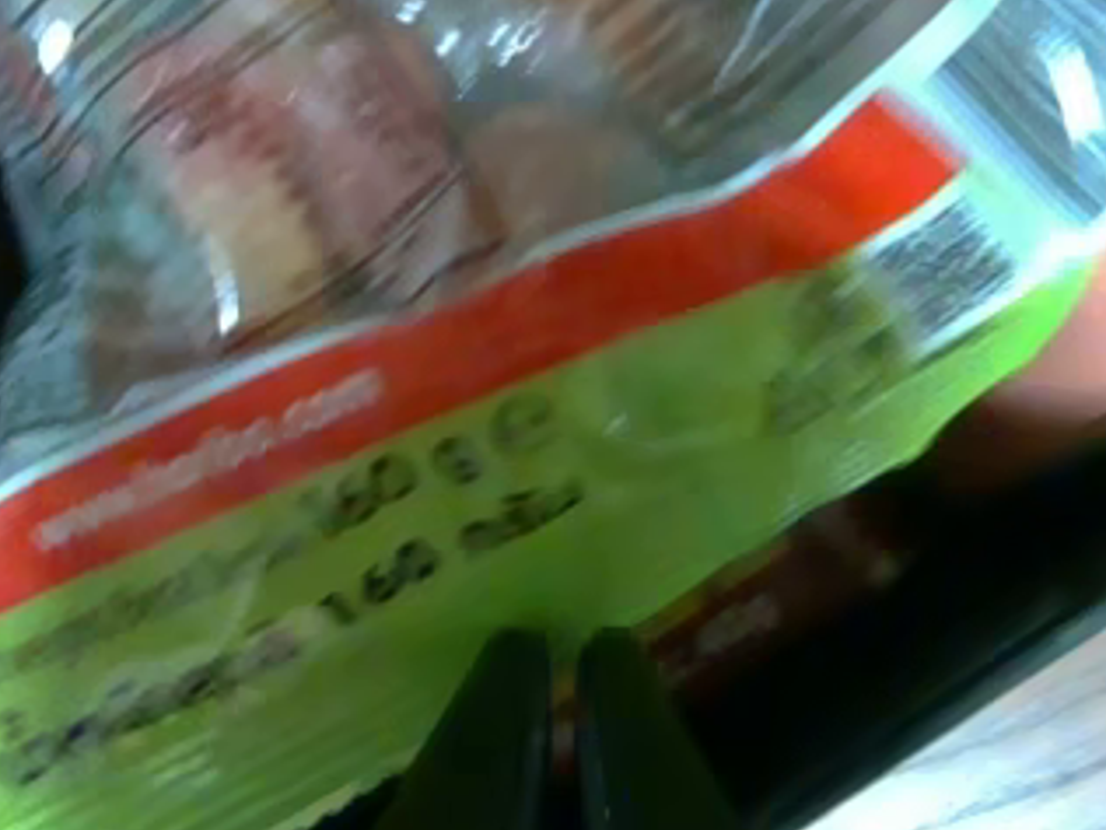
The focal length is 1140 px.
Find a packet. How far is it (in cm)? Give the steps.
Location: (558, 120)
Endpoints: (36, 282), (1093, 254)
Span in pixels = √((1093 − 36)² + (282 − 254)²) = 1057 px
Actual span ≈ 8.7 cm
Depth = focal length × actual span ÷ span in pixels = 1140 × 8.7 ÷ 1057 = 9.4 cm
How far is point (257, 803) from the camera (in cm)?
8.9
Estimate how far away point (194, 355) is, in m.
0.089
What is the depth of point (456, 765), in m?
0.069
